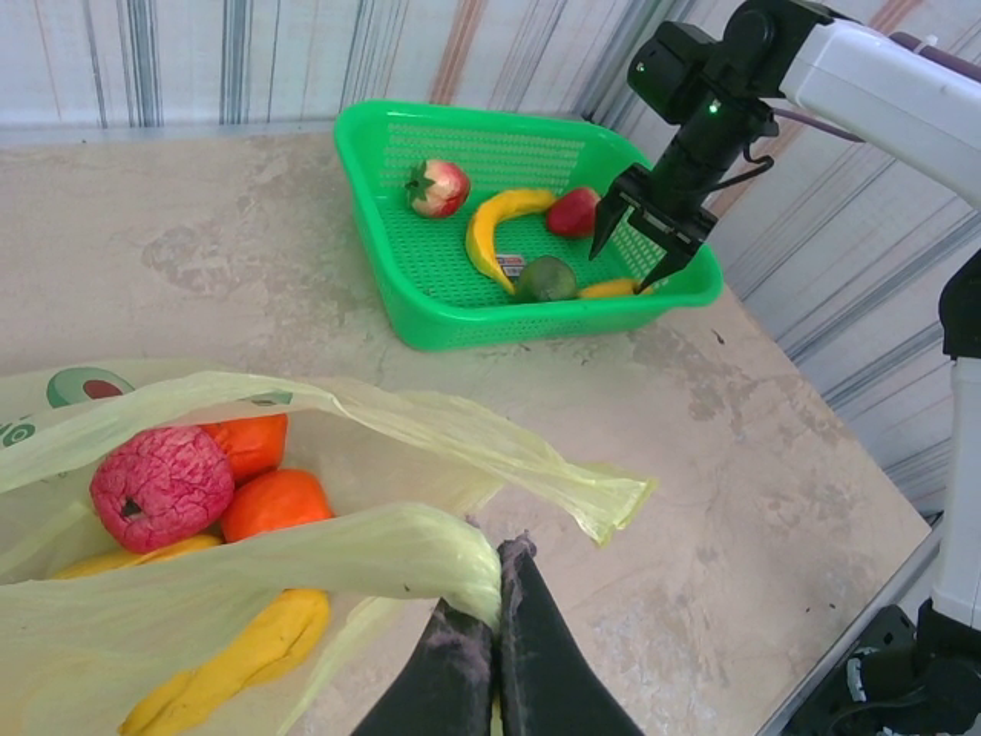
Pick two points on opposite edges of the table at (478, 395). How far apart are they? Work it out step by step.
True size ≈ 86.4 cm
Endpoints: (36, 147), (859, 609)
Size in pixels = √((859 − 36)² + (609 − 147)²) = 944 px
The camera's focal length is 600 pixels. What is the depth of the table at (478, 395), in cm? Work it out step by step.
Depth = focal length × true size / size in pixels = 600 × 86.4 / 944 = 54.9 cm
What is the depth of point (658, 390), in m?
0.633
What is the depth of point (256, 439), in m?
0.379
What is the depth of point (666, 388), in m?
0.639
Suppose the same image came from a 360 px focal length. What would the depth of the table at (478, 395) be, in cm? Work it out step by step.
Depth = focal length × true size / size in pixels = 360 × 86.4 / 944 = 32.9 cm
